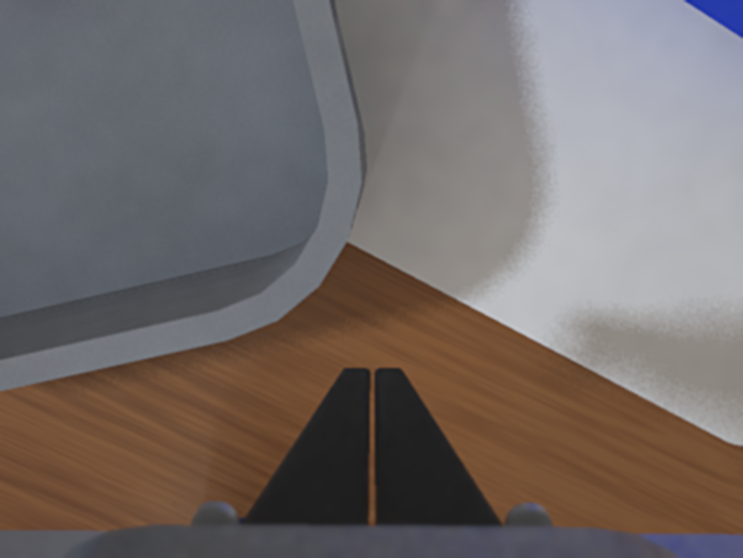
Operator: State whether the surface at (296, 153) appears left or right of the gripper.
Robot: left
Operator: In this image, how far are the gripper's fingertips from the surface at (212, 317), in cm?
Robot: 4.4 cm
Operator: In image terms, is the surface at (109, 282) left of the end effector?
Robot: yes
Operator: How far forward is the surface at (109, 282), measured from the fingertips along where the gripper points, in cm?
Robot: 9.9 cm
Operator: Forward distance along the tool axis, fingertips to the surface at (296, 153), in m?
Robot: 0.101 m
